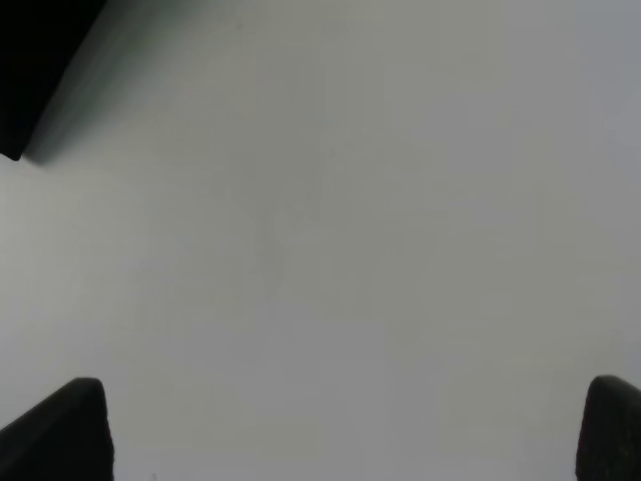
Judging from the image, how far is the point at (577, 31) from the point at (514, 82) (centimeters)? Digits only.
4.0
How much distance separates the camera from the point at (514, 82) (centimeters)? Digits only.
29.8
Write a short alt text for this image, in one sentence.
Wrist camera view of a mostly bare light grey surface with a black object at the upper left edge.
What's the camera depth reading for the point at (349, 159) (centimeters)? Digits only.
29.4
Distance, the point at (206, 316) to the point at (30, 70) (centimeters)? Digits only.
14.1
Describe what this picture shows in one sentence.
A plain, pale grey surface fills most of the view, with two dark gripper fingertips at the bottom corners and a black object partly visible in the top left corner.
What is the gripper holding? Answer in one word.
Nothing
